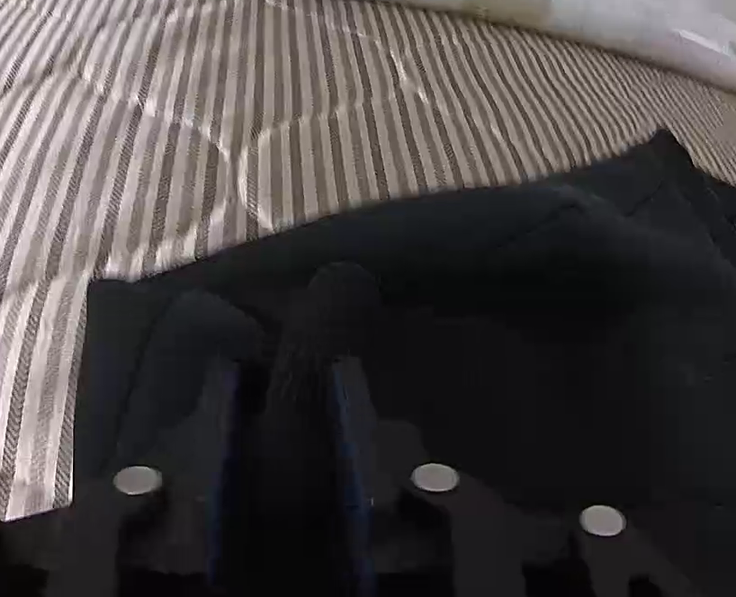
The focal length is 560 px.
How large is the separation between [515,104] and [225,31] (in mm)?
145

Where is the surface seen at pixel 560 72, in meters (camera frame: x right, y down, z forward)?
(0.115, -0.125, 0.283)

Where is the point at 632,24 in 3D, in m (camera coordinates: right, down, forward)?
(0.180, -0.169, 0.297)

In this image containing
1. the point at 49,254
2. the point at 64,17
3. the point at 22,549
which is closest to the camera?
the point at 22,549

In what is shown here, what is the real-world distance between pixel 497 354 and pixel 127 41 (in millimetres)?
206

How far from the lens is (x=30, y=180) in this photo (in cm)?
16.2

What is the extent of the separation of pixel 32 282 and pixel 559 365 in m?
0.159

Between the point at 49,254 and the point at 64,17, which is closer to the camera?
the point at 49,254

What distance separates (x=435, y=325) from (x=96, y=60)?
0.184 m

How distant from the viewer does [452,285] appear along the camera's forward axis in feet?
0.498

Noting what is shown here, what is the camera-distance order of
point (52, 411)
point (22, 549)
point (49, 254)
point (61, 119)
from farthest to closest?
point (61, 119) → point (49, 254) → point (52, 411) → point (22, 549)

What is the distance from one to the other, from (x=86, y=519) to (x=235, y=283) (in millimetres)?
81

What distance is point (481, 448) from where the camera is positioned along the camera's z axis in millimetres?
138

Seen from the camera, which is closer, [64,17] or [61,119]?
[61,119]

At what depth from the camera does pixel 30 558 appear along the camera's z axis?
0.197 ft

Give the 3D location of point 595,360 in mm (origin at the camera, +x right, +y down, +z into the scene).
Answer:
(70, 20, 158)

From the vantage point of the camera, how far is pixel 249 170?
0.189 m

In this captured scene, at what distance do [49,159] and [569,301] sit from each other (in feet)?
0.599

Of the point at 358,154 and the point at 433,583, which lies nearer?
the point at 433,583

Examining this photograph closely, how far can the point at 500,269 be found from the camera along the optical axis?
0.508 ft

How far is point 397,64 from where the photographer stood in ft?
0.816

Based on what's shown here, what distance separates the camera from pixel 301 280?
14.3 cm

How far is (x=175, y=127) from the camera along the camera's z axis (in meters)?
0.192
